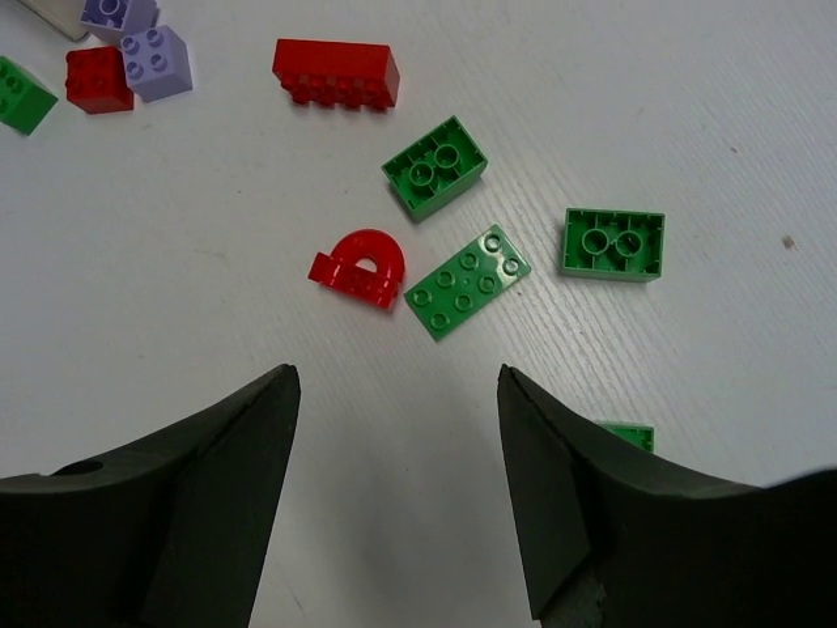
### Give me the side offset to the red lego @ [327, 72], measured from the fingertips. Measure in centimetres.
left: 4.4

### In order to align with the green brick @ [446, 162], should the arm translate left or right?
right

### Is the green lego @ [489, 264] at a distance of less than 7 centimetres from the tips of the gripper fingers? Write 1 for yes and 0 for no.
0

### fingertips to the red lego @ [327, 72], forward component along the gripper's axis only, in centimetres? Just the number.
19.3

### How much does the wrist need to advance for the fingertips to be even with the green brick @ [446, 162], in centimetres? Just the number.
16.3

